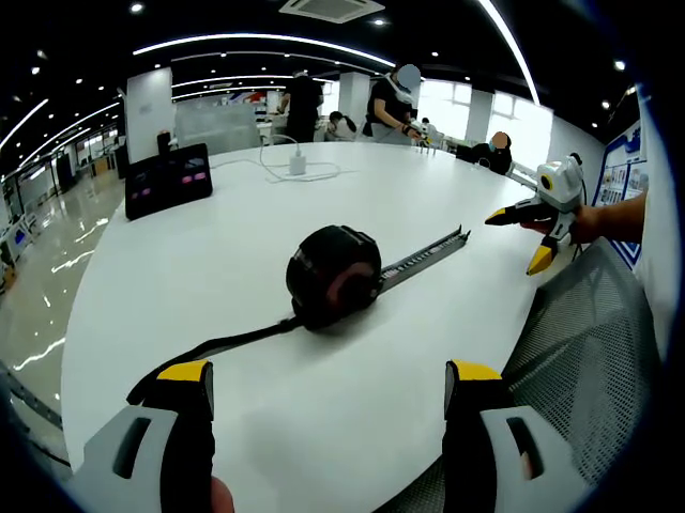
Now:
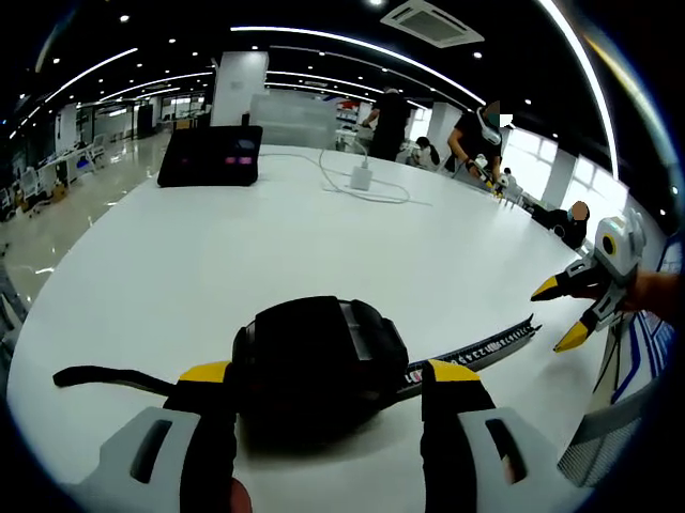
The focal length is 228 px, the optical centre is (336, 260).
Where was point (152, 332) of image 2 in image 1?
[202, 316]
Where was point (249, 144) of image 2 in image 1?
[199, 161]
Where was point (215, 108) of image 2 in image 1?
[129, 138]
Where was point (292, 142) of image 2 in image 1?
[220, 149]
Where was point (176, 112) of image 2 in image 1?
[91, 154]
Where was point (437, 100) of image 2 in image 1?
[343, 72]
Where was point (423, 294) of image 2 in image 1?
[374, 233]
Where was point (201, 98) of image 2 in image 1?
[113, 132]
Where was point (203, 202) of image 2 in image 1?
[180, 219]
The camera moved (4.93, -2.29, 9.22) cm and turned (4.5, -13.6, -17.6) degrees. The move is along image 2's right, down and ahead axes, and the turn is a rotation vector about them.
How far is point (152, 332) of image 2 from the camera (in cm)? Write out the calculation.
Same point in image 1: (202, 316)
Lens distortion: too large to triangulate
Depth ~ 13.5 cm
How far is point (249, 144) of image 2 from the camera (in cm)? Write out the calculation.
Same point in image 1: (199, 161)
Lens distortion: too large to triangulate
Depth ~ 41.1 cm
